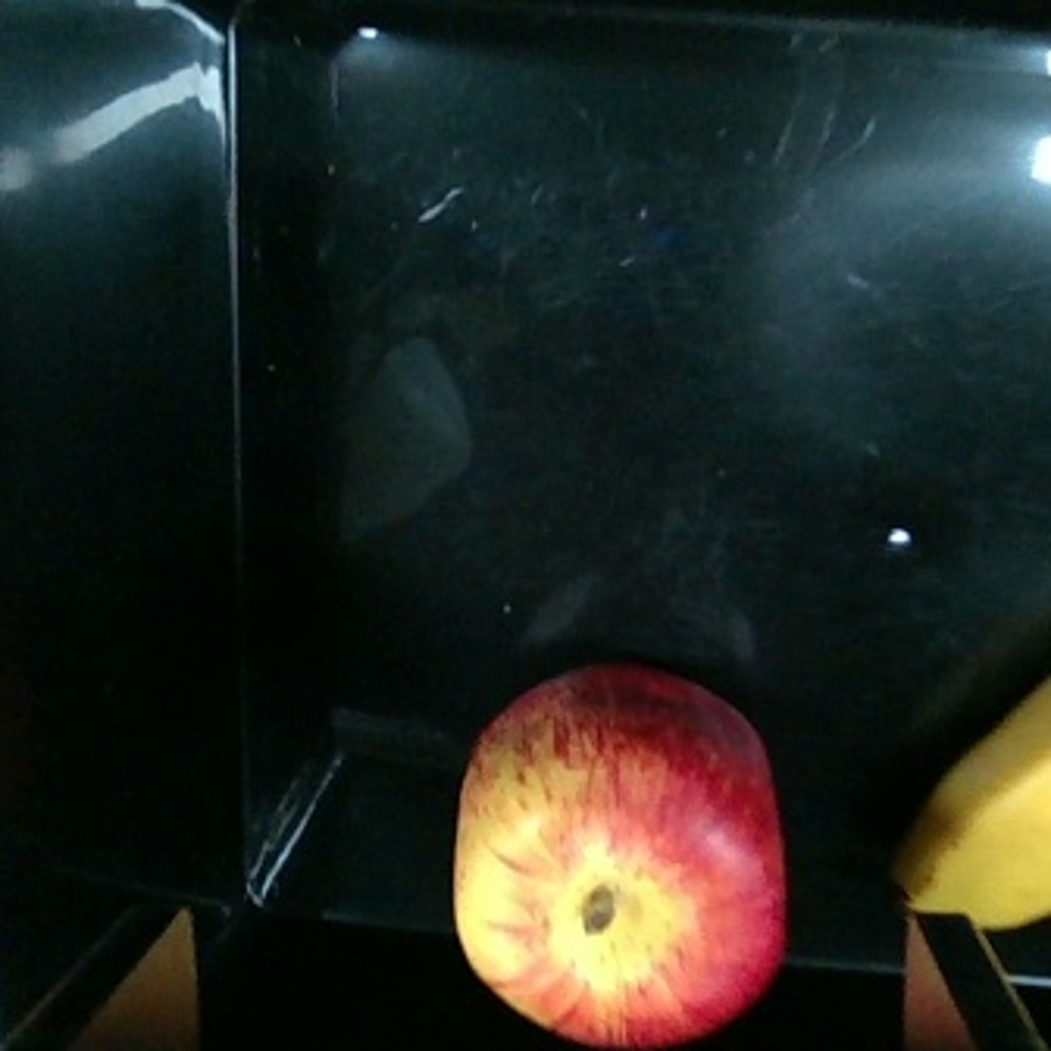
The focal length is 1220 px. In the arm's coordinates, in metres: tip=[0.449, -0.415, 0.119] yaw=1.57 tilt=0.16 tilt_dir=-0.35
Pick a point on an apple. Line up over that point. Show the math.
Apple: pixel (620, 833)
Where the gripper would land: (588, 773)
Offset right in the picture ≈ 0.006 m
Offset up in the picture ≈ -0.010 m
Picture right, in the arm's axes = (cos(yaw), sin(yaw)) = (cos(1.57), sin(1.57)) = (0.001, 1.000)
Picture up, in the arm's axes = (-sin(yaw), cos(yaw)) = (-1.000, 0.001)
Move = offset right × picture right + offset up × picture up = 0.006 × (0.001, 1.000) + (-0.010) × (-1.000, 0.001) = (0.010, 0.006) m
Target = tip + move = (0.449, -0.415) + (0.010, 0.006) = (0.459, -0.409) m
Length of the move = √(0.010² + 0.006²) = 0.012 m
Lined up already (within 0.02 m)? 0.012 < 0.02, so yes
